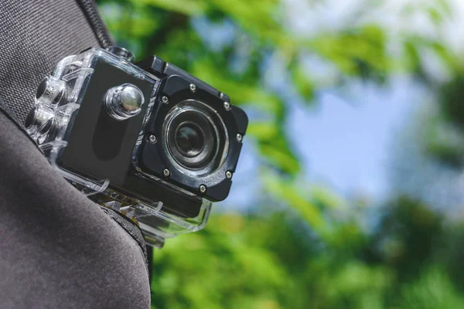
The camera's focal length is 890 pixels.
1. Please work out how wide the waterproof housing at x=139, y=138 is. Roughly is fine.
I'd say 3 inches.
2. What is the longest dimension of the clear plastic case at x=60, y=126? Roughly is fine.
close to 3 inches
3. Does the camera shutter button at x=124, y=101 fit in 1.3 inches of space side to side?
Yes
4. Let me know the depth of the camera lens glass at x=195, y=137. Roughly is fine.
Maybe 14 inches.
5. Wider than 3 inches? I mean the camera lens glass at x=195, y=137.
No
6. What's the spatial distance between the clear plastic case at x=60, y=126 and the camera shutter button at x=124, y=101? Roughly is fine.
approx 1 inch
